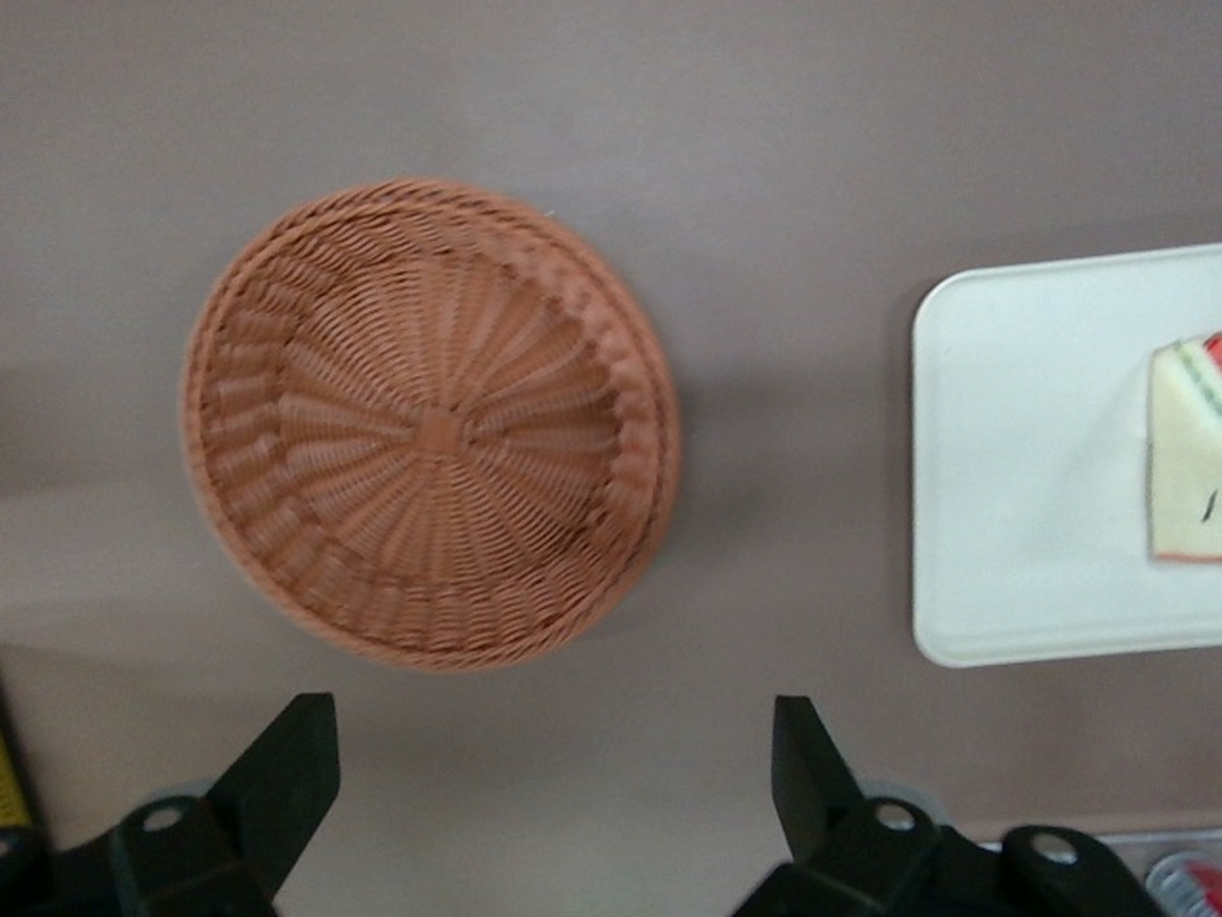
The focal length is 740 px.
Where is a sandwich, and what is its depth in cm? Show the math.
Location: (1186, 449)
Edge pixels: (1183, 341), (1183, 560)
Apparent size = 560 - 341 = 219 px
Actual size ~ 14.7 cm
Distance = focal length * actual size / apparent size = 740 * 14.7 / 219 = 49.7 cm
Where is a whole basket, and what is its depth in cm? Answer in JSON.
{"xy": [430, 421], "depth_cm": 46.8}
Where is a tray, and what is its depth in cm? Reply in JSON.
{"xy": [1032, 478], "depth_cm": 48.2}
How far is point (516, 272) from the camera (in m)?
0.440
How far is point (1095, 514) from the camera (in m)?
0.488
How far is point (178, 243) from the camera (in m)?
0.458
